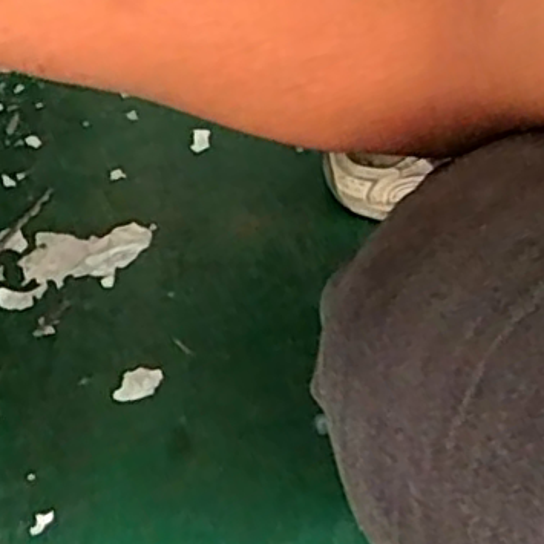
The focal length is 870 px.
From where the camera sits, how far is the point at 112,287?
686 millimetres

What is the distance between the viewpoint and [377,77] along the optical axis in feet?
0.917

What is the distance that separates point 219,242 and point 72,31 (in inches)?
17.77

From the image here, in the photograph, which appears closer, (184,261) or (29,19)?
(29,19)

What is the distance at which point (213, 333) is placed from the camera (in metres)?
0.663

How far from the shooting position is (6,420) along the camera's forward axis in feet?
2.040

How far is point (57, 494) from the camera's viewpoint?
0.595m

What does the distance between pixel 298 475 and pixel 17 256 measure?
0.944ft

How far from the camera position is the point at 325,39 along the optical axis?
271 mm

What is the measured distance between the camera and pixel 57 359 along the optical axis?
0.650 m

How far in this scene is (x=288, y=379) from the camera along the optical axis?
2.102 feet

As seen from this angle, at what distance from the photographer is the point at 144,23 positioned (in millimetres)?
259

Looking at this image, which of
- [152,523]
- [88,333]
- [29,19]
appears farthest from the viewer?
[88,333]

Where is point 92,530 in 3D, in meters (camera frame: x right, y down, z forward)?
(-0.122, 0.177, 0.582)

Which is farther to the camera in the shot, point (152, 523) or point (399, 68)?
point (152, 523)

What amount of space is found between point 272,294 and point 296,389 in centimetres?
8.3

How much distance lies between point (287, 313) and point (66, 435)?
0.618 ft

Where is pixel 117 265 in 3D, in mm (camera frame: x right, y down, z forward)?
(-125, -5, 696)

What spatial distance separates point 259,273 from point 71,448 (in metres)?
0.198

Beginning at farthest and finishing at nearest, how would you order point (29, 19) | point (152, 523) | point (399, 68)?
1. point (152, 523)
2. point (399, 68)
3. point (29, 19)

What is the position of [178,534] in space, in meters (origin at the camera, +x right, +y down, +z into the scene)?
(-0.064, 0.179, 0.584)

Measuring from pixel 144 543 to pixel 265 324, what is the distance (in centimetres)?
18.6

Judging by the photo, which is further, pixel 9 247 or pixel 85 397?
pixel 9 247
